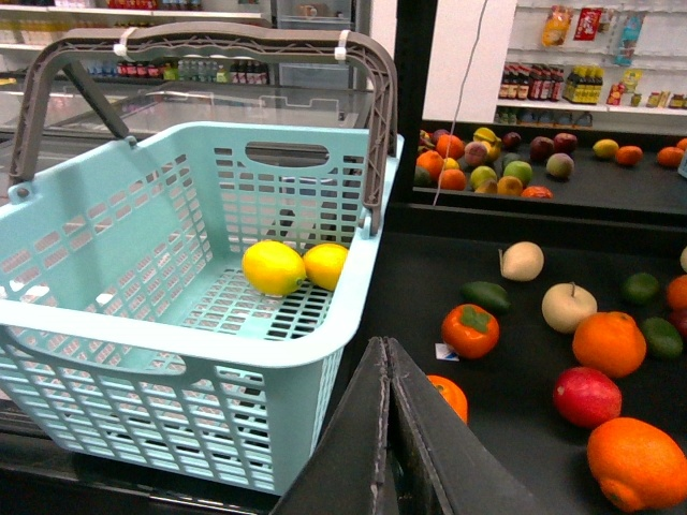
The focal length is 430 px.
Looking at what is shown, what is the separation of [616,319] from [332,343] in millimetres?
610

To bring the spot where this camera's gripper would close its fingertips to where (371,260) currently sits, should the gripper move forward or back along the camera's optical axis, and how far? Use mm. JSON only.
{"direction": "forward", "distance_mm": 156}

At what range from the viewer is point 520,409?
1.936 ft

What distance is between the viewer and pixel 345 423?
0.231ft

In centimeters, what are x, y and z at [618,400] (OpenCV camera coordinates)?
(35.3, 17.8, 54.1)

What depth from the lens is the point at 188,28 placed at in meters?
0.303

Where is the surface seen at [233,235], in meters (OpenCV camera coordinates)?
(-0.151, -0.036, 0.590)

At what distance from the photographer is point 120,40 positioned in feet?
1.028

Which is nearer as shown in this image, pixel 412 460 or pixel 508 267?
pixel 412 460

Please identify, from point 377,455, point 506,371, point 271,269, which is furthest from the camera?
point 506,371

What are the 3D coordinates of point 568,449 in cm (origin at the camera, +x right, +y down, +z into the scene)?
(28.7, 23.8, 53.9)

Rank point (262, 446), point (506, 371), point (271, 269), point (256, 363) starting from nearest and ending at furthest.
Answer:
point (256, 363) < point (262, 446) < point (271, 269) < point (506, 371)

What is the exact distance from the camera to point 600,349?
626 mm

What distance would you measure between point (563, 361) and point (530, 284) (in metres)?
0.213

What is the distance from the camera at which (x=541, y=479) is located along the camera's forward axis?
50.4cm

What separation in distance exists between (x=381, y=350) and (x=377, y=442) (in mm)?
27

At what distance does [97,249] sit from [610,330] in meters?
0.674

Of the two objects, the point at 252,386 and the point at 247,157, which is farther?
the point at 247,157

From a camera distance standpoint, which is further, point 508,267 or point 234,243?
point 508,267

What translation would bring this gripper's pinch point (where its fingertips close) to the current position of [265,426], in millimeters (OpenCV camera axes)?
(-55, 76, 151)

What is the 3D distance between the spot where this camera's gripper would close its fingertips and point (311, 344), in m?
0.095

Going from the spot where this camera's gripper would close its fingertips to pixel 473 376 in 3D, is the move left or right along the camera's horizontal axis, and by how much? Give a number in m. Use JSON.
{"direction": "right", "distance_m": 0.189}

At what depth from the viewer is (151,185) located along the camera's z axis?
1.528 ft

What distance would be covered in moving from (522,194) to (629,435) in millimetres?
793

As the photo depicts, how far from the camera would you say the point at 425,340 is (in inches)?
27.77

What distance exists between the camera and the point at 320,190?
0.536 m

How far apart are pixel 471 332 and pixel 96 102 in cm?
55.4
